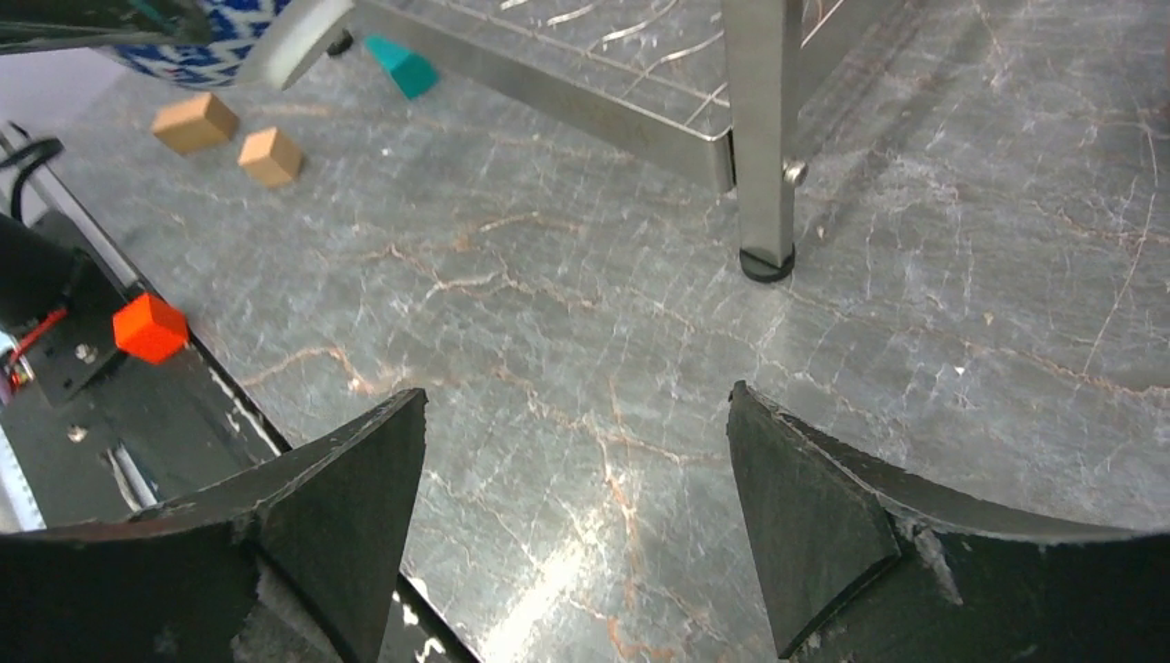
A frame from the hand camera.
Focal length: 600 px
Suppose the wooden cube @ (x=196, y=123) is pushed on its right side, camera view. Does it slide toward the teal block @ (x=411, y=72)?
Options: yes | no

no

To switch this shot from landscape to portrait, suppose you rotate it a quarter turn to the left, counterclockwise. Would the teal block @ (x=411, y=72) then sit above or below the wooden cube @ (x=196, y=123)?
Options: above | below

above

